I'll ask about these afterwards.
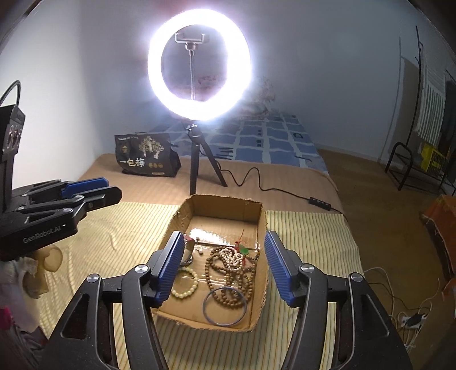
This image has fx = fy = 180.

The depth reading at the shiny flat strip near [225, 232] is 37.1 centimeters.
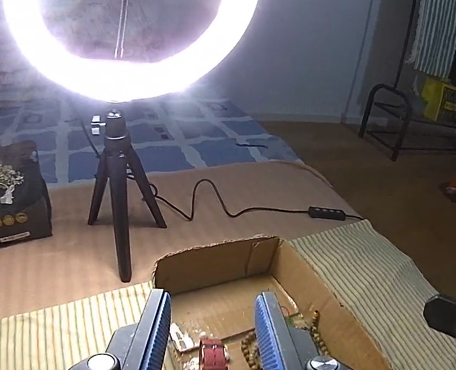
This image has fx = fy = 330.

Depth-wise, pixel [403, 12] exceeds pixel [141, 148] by 113.2 centimeters.
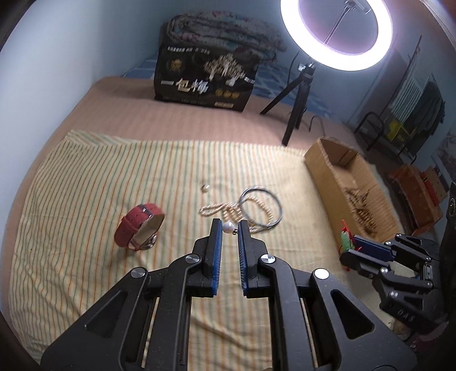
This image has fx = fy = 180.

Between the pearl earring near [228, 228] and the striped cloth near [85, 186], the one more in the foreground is the pearl earring.
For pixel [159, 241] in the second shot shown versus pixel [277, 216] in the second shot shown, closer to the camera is pixel [159, 241] in the second shot shown.
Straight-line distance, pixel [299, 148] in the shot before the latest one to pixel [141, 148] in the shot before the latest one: 112.4 centimeters.
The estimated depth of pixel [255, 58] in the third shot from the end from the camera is 118.4 centimeters.
